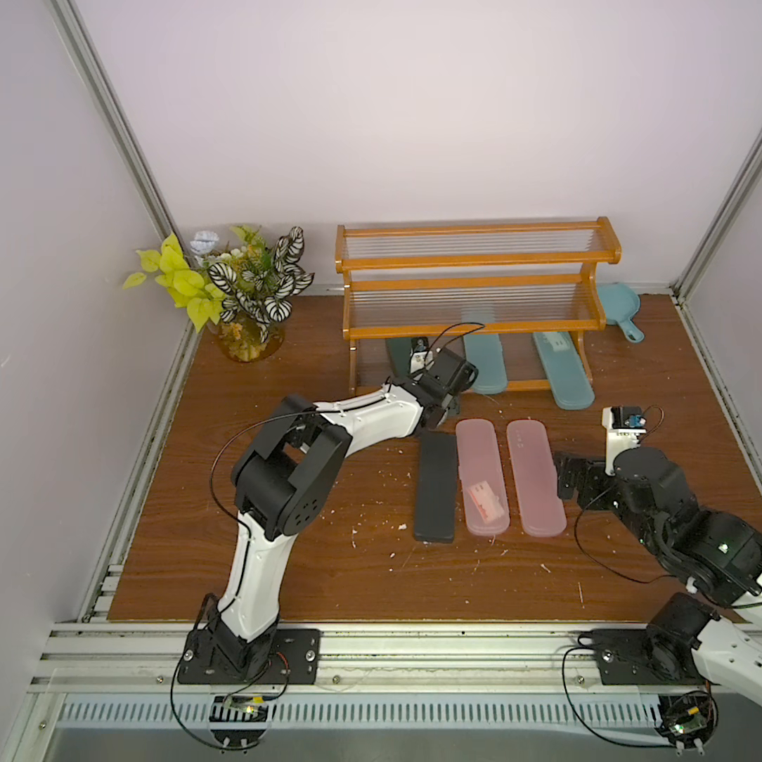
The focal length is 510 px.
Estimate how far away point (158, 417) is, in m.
1.078
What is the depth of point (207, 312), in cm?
89.0
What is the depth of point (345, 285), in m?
0.979
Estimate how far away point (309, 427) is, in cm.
58.1
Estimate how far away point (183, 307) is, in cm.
90.3
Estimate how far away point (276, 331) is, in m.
1.130
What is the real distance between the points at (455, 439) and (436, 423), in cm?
22.3
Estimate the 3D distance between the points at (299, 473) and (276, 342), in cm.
64.7
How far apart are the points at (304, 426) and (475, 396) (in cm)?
51.5
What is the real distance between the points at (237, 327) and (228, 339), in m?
0.056
